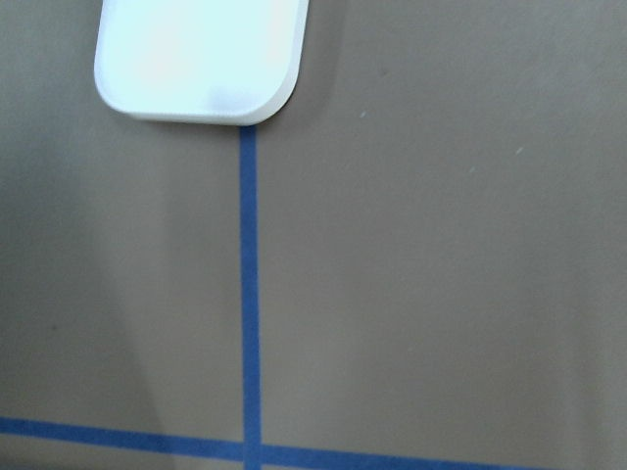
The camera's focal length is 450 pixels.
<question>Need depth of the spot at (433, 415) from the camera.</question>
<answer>218 millimeters</answer>
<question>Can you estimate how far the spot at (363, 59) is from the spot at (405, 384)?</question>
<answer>167 millimeters</answer>
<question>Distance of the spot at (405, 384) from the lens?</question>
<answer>222 millimeters</answer>
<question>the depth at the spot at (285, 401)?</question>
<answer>237 millimeters</answer>
